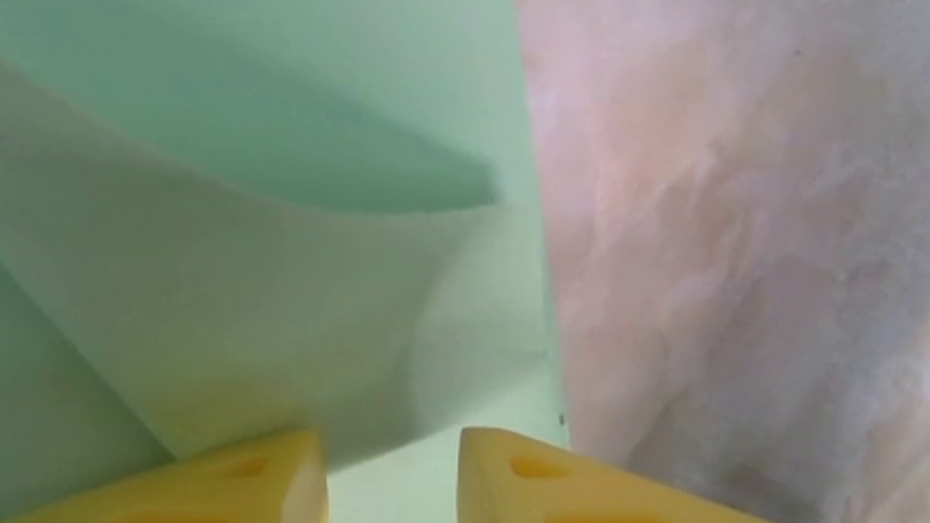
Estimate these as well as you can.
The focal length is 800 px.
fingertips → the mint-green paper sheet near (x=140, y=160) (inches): 1.8
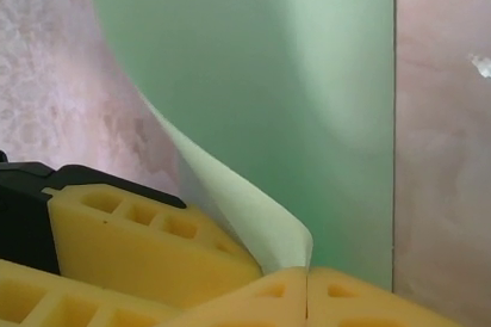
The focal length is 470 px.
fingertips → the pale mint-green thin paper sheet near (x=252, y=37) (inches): 2.5
